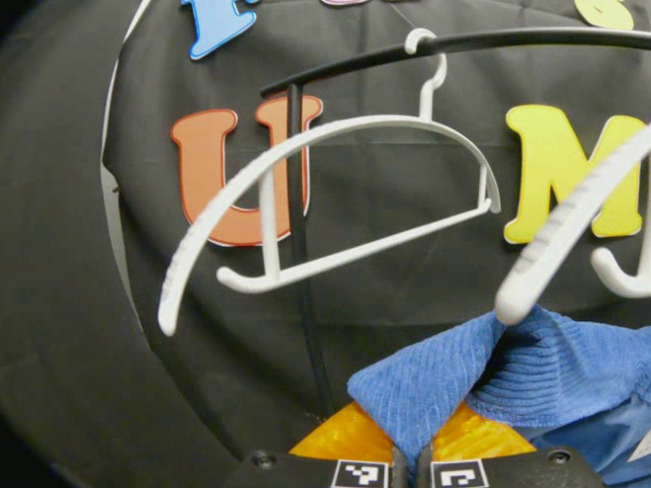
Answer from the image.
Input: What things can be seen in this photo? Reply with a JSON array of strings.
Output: ["white hangers", "black rack", "blue ribbed fabric", "colourful letter cutouts", "black backdrop", "gripper with orange fingers", "black-and-white square markers"]
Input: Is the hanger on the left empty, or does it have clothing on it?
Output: The hanger on the left is empty.
Input: Does the surface at (x=410, y=252) lie farther from the camera than the black rail at (x=573, y=40)?
Output: Yes
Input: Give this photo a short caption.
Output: Gripper holding cloth near a clothes rack
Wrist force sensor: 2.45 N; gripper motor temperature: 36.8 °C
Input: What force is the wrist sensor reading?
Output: 2.45 N
